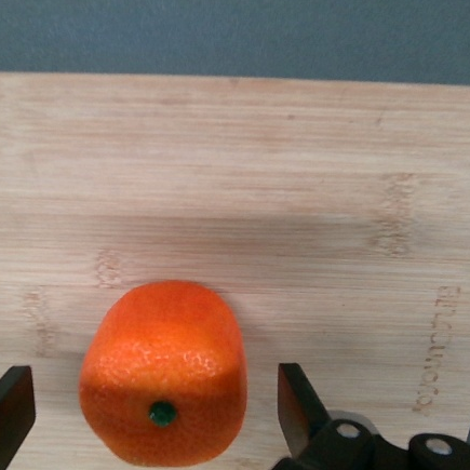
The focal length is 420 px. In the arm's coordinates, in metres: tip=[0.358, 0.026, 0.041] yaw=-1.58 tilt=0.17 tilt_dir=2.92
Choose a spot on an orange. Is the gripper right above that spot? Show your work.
Orange: at (164, 374)
Going straight down, the gripper lands at: (157, 391)
Offset right in the image ≈ 0.006 m
Offset up in the image ≈ 0.020 m
Image right, in the arm's axes = (cos(yaw), sin(yaw)) = (cos(-1.58), sin(-1.58)) = (-0.009, -1.000)
Image up, in the arm's axes = (-sin(yaw), cos(yaw)) = (1.000, -0.009)
Move = offset right × image right + offset up × image up = 0.006 × (-0.009, -1.000) + 0.020 × (1.000, -0.009) = (0.020, -0.006) m
Target = tip + move = (0.358, 0.026) + (0.020, -0.006) = (0.378, 0.020) m
Length of the move = √(0.020² + (-0.006)²) = 0.021 m
Lined up (within 0.02 m)? 0.021 ≥ 0.02, so no
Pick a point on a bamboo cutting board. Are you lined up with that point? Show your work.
Bamboo cutting board: at (349, 212)
Going straight down, the gripper lands at: (157, 391)
Offset right in the image ≈ 0.081 m
Offset up in the image ≈ 0.064 m
Image right, in the arm's axes = (cos(yaw), sin(yaw)) = (cos(-1.58), sin(-1.58)) = (-0.009, -1.000)
Image up, in the arm's axes = (-sin(yaw), cos(yaw)) = (1.000, -0.009)
Move = offset right × image right + offset up × image up = 0.081 × (-0.009, -1.000) + 0.064 × (1.000, -0.009) = (0.063, -0.082) m
Target = tip + move = (0.358, 0.026) + (0.063, -0.082) = (0.421, -0.056) m
Length of the move = √(0.063² + (-0.082)²) = 0.103 m
Lined up (within 0.02 m)? 0.103 ≥ 0.02, so no
